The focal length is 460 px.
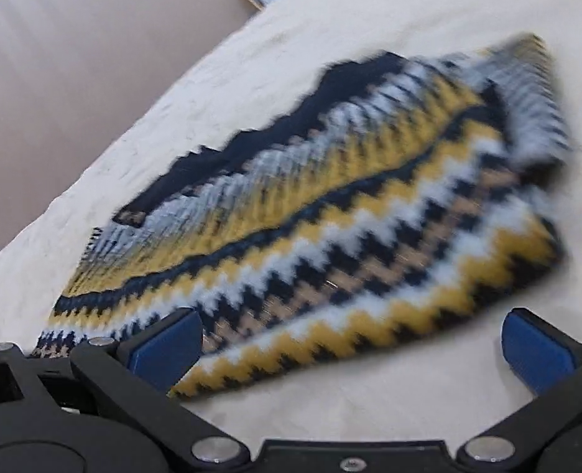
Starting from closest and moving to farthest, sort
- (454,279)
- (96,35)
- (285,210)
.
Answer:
(454,279)
(285,210)
(96,35)

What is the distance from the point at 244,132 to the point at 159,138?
303 mm

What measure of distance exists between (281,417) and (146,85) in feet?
4.701

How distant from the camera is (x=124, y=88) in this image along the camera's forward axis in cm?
137.8

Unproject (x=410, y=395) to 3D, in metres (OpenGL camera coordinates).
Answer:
(0.039, -0.054, -0.148)

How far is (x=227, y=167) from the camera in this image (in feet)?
1.210

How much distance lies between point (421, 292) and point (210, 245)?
15.6 cm

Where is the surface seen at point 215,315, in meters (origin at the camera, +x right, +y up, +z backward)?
(-0.038, -0.039, -0.227)

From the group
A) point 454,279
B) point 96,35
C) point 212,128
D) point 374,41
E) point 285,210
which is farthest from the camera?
point 96,35

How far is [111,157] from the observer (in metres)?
0.800

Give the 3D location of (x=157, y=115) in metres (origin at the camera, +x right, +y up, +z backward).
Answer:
(-0.241, 0.211, -0.790)

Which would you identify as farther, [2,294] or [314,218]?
[2,294]

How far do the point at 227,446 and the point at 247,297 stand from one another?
0.532ft

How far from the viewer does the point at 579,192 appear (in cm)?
16.9

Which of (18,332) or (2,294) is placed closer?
(18,332)

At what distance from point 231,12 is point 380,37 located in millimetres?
1265

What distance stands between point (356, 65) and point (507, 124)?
179 millimetres

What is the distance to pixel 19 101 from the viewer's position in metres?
1.218

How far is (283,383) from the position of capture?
0.189 m

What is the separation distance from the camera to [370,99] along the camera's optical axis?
0.955 ft

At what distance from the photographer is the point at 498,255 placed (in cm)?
15.0

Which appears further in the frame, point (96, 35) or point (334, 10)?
point (96, 35)

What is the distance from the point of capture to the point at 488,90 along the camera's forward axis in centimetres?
22.1
